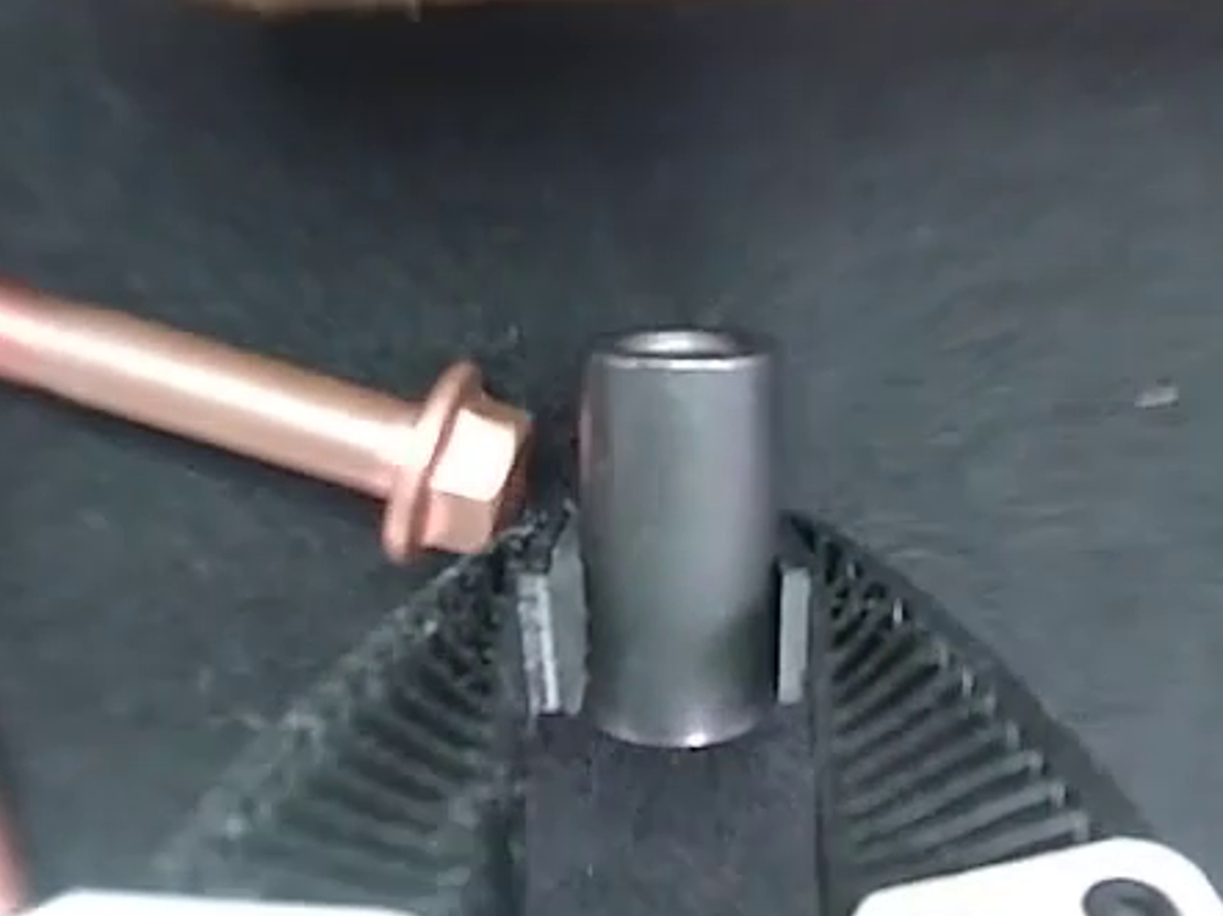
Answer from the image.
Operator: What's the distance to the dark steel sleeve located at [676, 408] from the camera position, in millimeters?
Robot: Somewhere near 118 millimeters.
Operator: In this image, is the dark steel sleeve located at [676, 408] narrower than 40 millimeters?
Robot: yes
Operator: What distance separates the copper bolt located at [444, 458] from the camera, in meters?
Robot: 0.141 meters.
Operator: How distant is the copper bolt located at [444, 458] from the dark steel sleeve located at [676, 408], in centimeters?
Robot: 3.7 centimeters or so.
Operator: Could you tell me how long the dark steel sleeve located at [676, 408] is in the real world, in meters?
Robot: It's about 0.041 meters long.
